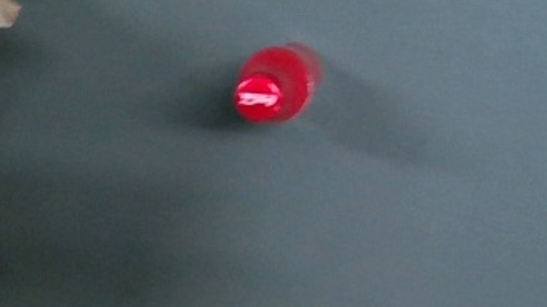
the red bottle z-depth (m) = 0.375
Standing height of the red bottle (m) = 0.190
